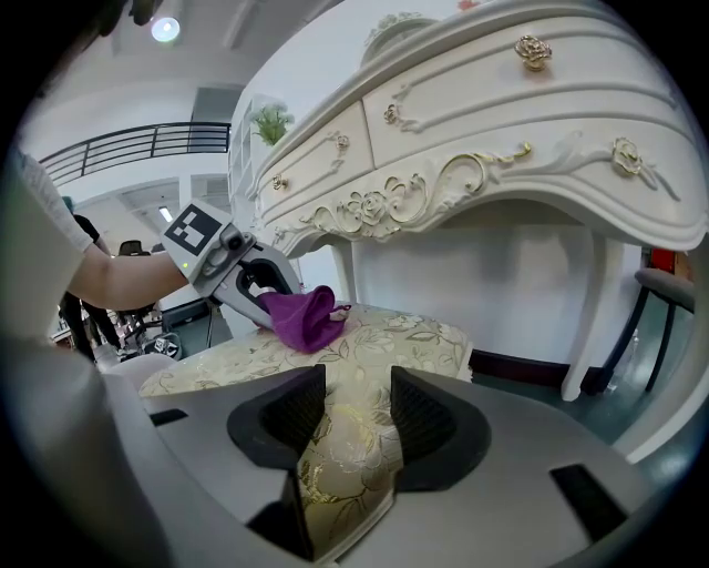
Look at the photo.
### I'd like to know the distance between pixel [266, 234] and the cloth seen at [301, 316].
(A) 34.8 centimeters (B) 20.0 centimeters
A

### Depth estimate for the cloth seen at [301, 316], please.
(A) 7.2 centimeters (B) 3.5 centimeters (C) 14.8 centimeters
C

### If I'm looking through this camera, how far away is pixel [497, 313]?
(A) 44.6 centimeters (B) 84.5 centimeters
A

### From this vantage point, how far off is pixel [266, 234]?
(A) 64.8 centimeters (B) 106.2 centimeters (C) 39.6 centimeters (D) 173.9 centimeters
C

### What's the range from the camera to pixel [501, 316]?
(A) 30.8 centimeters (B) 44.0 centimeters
B

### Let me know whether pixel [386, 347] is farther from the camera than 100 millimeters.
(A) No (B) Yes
B

